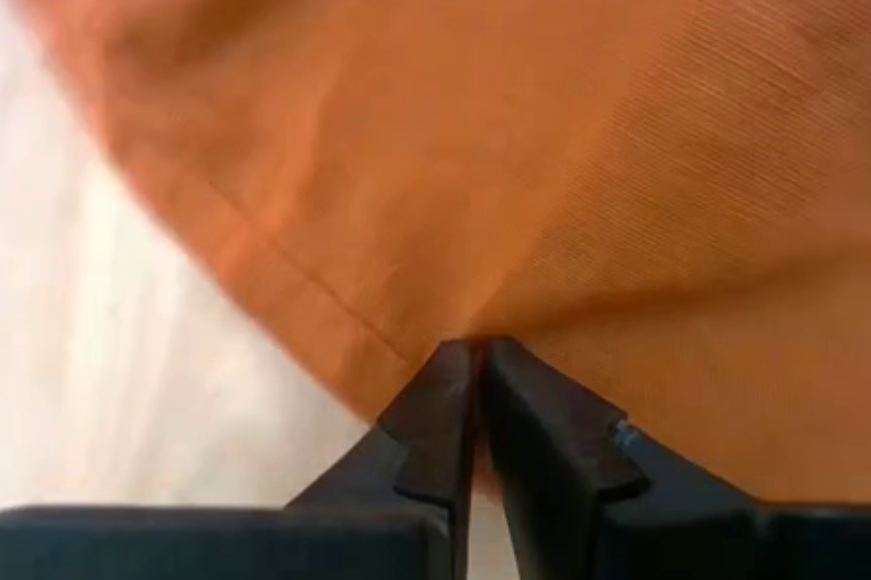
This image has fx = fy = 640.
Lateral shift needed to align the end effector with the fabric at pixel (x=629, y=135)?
Right by 2.3cm.
